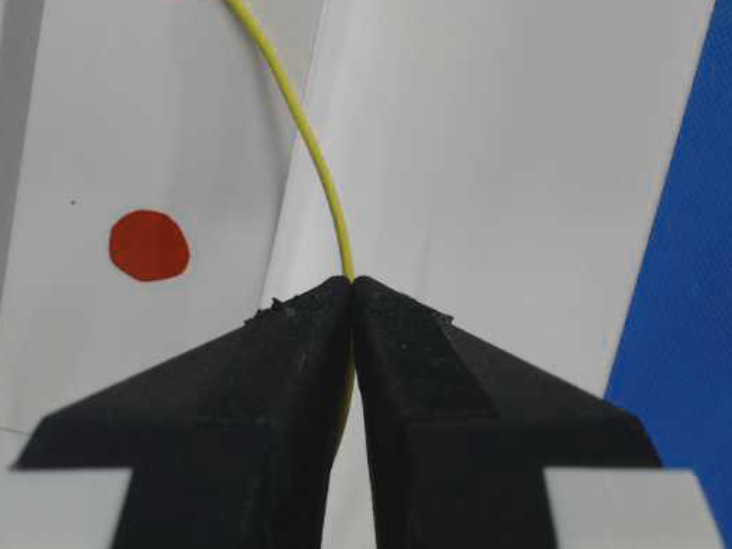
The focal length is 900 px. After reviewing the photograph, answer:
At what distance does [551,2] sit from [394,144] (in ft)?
0.153

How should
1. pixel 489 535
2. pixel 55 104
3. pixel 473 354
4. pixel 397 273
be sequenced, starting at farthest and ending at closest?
pixel 397 273
pixel 55 104
pixel 473 354
pixel 489 535

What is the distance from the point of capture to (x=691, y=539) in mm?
65

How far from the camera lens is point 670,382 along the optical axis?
0.229m

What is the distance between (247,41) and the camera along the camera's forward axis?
0.180 m

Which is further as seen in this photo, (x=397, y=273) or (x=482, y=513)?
(x=397, y=273)

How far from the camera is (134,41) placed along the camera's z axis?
178 mm

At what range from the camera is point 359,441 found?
0.220 m

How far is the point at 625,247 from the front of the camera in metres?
0.215

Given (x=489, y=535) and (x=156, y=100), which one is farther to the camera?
(x=156, y=100)

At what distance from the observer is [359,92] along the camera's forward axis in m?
0.201

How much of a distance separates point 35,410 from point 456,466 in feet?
0.471

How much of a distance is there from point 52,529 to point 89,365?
131mm

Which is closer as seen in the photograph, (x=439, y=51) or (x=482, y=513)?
(x=482, y=513)

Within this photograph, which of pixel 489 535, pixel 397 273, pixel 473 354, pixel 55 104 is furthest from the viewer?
pixel 397 273

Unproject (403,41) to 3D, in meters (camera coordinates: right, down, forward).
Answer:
(0.008, -0.052, 0.199)

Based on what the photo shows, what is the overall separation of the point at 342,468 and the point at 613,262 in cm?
8.2

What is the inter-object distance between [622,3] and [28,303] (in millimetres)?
146

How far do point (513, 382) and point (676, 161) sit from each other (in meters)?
0.141

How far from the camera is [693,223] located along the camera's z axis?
0.220 metres

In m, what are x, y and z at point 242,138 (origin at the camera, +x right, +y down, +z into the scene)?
(-0.025, -0.028, 0.183)

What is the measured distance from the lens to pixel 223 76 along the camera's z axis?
18.1cm

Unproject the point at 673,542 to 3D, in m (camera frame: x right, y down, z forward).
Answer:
(0.022, 0.019, 0.065)
